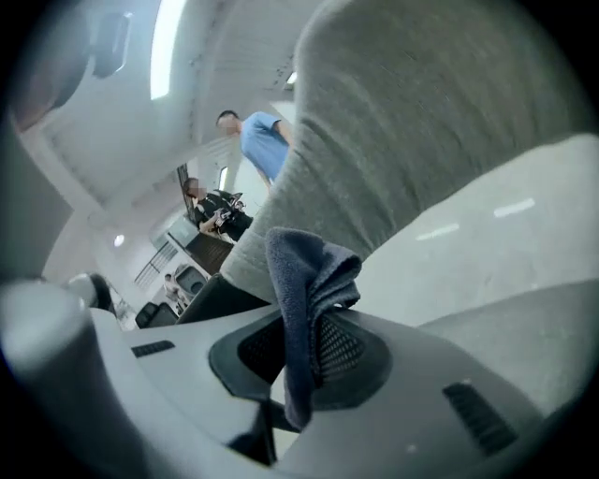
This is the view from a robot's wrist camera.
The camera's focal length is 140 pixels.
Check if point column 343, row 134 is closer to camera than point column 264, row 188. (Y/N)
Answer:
Y
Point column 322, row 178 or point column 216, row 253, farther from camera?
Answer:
point column 216, row 253
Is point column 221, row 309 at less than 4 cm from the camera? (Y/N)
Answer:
N
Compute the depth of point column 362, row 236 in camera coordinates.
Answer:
13.6 cm
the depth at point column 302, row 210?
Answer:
12.7 cm
